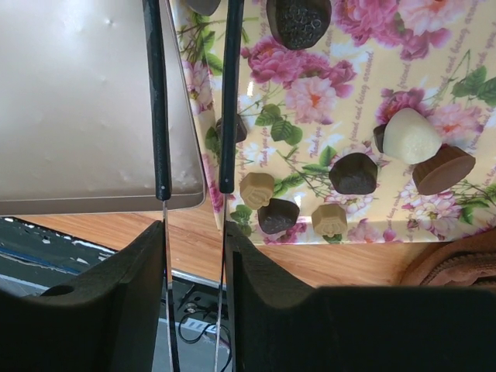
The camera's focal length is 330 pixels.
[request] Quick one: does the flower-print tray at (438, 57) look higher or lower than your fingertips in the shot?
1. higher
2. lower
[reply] 1.
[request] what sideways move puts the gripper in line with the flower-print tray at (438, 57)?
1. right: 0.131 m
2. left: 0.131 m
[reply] 1.
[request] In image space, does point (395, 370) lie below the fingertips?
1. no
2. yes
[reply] 2.
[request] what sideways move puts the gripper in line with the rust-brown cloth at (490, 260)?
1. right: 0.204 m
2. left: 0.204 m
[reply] 1.
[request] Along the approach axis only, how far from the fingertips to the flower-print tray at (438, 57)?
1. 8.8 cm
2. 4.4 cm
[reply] 1.
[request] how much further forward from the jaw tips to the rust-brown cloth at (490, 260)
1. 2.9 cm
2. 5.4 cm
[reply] 1.
